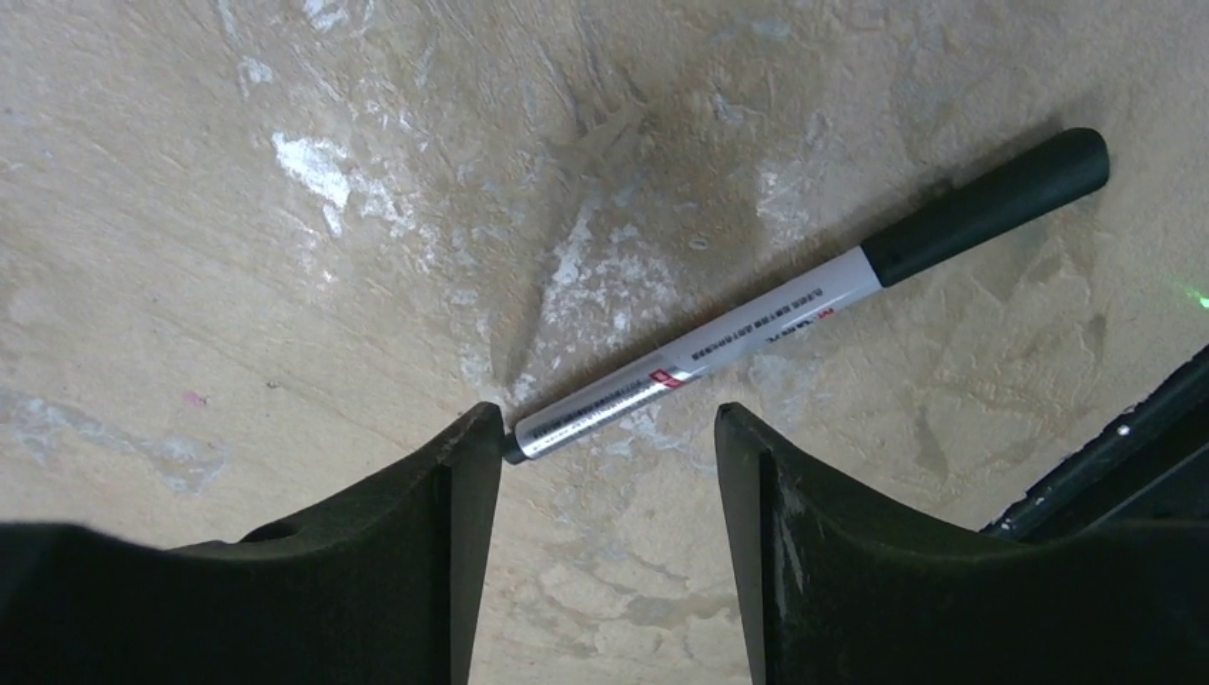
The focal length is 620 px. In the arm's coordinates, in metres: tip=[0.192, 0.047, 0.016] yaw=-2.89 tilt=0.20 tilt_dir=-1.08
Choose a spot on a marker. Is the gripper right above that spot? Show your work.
Marker: pixel (1055, 174)
Where the gripper would land: (610, 435)
Gap right in the picture: about 0.079 m
Gap up in the picture: about 0.071 m
Picture right, in the arm's axes = (cos(yaw), sin(yaw)) = (cos(-2.89), sin(-2.89)) = (-0.969, -0.249)
Picture up, in the arm's axes = (-sin(yaw), cos(yaw)) = (0.249, -0.969)
Move = gap right * picture right + gap up * picture up = 0.079 * (-0.969, -0.249) + 0.071 * (0.249, -0.969) = (-0.059, -0.088) m
New position = tip + move = (0.192, 0.047) + (-0.059, -0.088) = (0.133, -0.041) m
Length of the move = sqrt((-0.059)^2 + (-0.088)^2) = 0.106 m
Lined up (within 0.02 m)? 0.106 >= 0.02, so no
